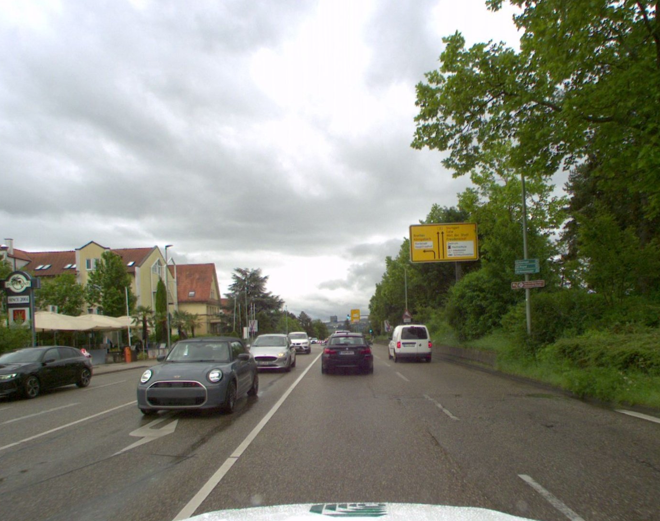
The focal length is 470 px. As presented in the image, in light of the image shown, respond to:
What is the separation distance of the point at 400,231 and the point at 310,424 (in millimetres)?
19142

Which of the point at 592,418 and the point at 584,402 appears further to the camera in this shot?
the point at 584,402

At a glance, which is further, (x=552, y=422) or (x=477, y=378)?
(x=477, y=378)

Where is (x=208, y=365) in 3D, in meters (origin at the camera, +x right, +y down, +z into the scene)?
(-2.26, 1.96, 8.59)

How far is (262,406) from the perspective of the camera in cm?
892

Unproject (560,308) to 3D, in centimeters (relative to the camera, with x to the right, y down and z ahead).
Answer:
(732, 154, 1448)

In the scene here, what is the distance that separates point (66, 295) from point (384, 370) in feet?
154

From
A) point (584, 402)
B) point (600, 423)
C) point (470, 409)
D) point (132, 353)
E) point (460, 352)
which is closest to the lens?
point (600, 423)

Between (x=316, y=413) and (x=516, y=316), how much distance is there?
1167 centimetres

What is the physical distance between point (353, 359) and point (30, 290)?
16953 mm

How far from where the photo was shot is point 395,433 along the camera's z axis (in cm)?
644

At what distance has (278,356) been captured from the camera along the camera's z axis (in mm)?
17109

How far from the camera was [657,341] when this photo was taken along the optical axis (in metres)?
9.19

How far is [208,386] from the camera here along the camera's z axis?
8.19 metres

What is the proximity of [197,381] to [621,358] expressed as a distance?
8.85 meters

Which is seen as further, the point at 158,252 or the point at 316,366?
the point at 158,252

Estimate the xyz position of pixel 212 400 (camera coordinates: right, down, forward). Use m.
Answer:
(-2.11, 2.50, 8.19)

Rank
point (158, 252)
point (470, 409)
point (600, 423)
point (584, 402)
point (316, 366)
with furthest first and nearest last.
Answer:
point (158, 252), point (316, 366), point (584, 402), point (470, 409), point (600, 423)

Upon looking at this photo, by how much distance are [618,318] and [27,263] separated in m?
69.4

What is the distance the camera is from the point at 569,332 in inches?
543

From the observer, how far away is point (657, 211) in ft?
37.4

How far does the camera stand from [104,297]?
174 feet

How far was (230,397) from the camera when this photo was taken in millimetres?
8616
